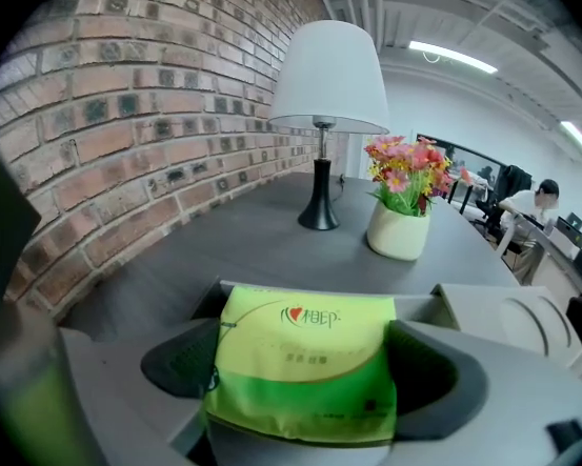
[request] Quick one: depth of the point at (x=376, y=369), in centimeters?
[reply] Around 6.1 centimeters.
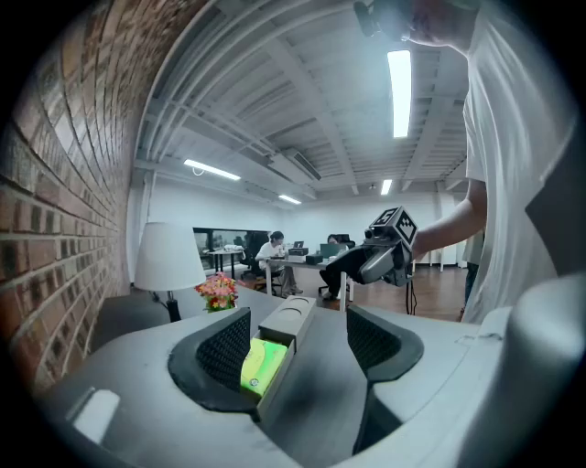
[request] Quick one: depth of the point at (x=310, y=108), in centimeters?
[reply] Around 139.8 centimeters.
